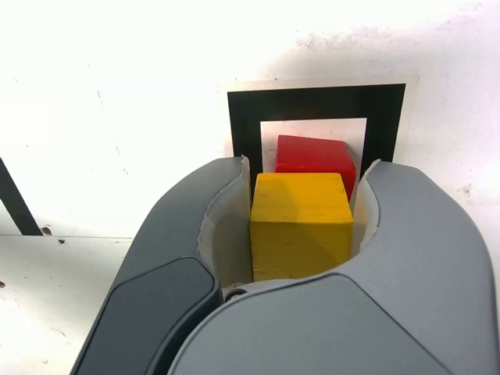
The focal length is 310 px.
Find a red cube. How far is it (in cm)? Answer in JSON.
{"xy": [312, 155], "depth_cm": 16.4}
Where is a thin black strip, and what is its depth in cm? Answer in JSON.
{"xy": [16, 199], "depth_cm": 23.6}
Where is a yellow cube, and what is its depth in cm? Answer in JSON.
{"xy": [301, 223], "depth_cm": 11.6}
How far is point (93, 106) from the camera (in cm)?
18.9
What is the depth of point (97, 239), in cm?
24.8
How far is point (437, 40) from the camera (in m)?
0.151
